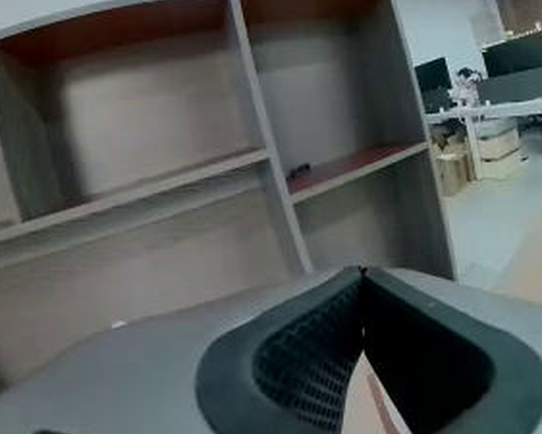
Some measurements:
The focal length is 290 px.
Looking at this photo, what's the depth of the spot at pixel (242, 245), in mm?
about 520 millimeters
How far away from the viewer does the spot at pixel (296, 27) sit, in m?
about 0.448 meters
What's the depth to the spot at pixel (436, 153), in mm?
about 2644 millimeters
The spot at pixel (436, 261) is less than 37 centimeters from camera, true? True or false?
false
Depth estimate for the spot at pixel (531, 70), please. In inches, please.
about 57.7 inches
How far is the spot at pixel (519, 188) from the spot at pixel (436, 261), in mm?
about 2362 millimeters
